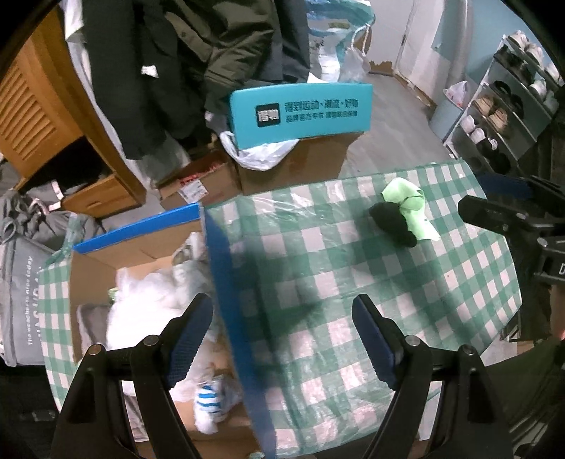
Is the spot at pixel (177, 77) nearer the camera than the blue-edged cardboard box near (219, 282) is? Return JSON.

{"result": false}

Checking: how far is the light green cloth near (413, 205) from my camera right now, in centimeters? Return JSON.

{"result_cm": 31.8}

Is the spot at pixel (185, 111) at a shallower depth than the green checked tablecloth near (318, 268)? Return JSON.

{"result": false}

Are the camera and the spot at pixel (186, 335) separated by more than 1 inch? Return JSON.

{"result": true}

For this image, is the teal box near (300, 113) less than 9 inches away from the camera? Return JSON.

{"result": false}

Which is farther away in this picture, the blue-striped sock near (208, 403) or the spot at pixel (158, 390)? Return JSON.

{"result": "blue-striped sock near (208, 403)"}

